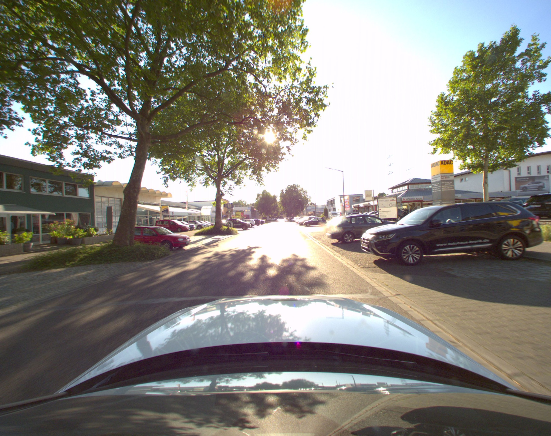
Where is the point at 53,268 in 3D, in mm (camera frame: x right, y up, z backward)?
(-8419, -1911, -7700)

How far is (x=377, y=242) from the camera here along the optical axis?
20.1 ft

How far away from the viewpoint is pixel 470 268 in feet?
17.2

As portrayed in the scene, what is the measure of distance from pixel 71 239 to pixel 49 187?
1199 cm

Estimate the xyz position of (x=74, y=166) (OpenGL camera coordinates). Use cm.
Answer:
(-1148, 277, -1155)

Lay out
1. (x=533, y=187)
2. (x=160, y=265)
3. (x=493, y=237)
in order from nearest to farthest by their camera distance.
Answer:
(x=493, y=237), (x=160, y=265), (x=533, y=187)

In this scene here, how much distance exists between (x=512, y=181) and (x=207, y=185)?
1869 inches

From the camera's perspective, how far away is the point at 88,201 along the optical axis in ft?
69.1

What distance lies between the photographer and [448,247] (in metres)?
5.80

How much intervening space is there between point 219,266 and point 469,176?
50031 millimetres

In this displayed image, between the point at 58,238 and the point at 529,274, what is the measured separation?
77.8ft

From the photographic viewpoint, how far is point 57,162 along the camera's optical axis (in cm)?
1133

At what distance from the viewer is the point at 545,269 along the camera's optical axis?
4701mm

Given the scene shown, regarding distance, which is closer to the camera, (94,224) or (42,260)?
(42,260)

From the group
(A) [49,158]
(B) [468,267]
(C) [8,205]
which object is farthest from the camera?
(C) [8,205]

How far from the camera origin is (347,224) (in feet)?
37.6

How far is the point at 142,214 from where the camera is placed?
38368 millimetres

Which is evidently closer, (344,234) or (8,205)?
(344,234)

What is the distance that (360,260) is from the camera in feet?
23.0

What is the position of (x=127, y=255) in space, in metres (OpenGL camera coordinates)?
(-6.59, -1.65, -8.94)

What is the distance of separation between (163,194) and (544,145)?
4028 cm

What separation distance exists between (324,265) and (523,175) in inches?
1796

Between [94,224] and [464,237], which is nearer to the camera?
[464,237]
